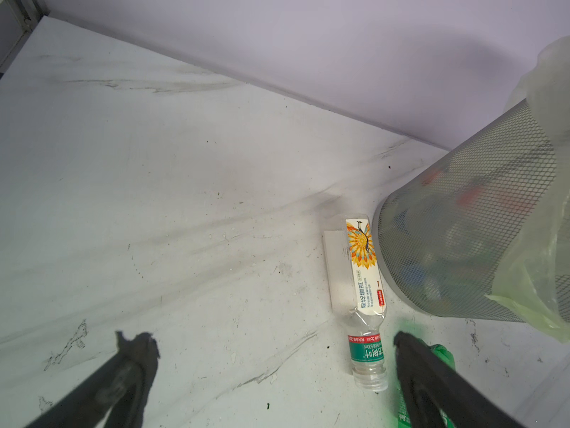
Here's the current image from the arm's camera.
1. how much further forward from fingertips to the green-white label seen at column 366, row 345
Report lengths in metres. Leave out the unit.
0.132
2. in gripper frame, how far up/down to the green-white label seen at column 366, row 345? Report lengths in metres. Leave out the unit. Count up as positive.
-0.185
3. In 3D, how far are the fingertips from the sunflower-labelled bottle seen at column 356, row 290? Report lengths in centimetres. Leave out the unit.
23.2
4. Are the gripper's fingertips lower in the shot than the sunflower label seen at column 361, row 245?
yes
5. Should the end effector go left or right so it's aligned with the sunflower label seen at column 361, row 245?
right
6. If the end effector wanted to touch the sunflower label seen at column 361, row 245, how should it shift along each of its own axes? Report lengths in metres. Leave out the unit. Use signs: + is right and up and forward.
(0.109, -0.096, 0.203)
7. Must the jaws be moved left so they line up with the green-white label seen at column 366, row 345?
no
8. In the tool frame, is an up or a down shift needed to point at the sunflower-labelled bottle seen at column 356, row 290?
down
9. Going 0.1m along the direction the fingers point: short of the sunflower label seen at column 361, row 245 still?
yes
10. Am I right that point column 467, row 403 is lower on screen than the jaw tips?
yes
